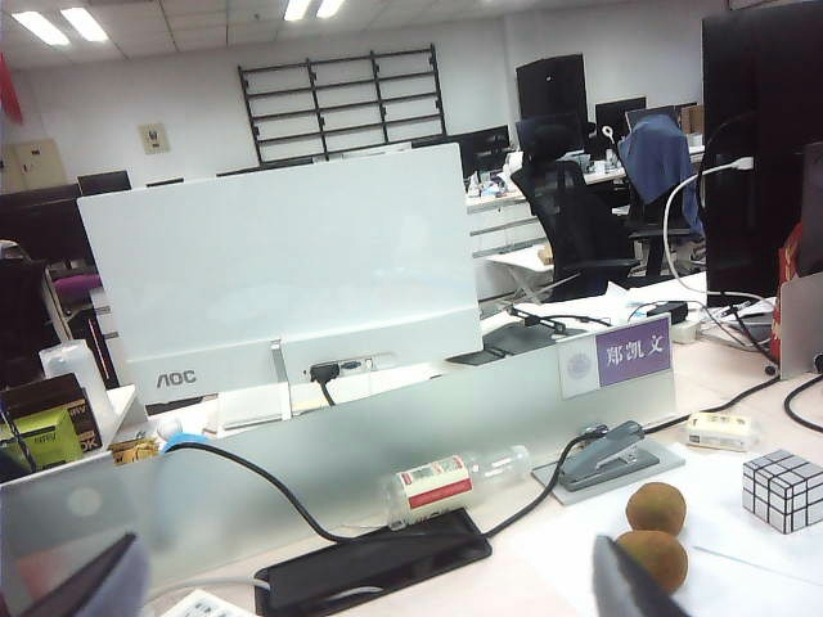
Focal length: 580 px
Which side should I shove the stapler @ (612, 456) from, left or right, so it slides out of the frame across the closer side edge?
[1] right [2] left

2

To keep a tool well away from the plastic bottle @ (458, 481), on which side of the stapler should it wait, left or right in the image?
[1] left [2] right

2

